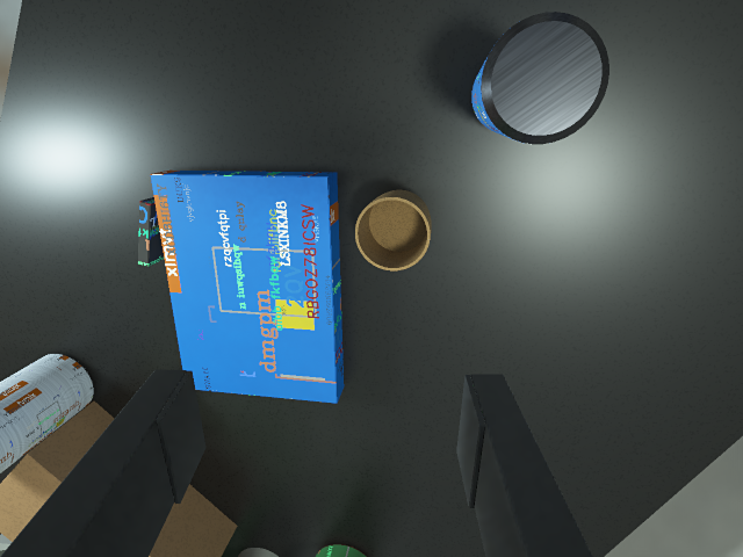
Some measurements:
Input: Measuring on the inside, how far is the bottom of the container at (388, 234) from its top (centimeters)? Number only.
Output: 3.9
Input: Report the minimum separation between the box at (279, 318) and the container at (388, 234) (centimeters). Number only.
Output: 2.3
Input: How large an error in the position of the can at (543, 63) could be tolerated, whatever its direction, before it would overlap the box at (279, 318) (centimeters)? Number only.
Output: 11.1
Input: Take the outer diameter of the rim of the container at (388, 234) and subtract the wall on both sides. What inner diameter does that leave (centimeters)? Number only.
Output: 4.9
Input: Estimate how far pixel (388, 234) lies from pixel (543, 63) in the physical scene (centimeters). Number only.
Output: 18.6
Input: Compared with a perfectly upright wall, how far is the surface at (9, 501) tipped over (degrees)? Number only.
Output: 90
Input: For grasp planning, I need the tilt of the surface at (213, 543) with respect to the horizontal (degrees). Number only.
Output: 90
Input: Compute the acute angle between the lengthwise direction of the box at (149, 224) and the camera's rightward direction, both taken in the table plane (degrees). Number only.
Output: 77
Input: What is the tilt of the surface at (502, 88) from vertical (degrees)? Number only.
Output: 90
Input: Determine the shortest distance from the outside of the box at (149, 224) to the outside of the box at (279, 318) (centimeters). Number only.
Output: 0.5
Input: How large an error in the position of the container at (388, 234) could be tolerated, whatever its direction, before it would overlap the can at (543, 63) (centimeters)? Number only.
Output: 6.7
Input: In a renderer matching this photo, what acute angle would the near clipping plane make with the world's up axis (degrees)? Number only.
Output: 68
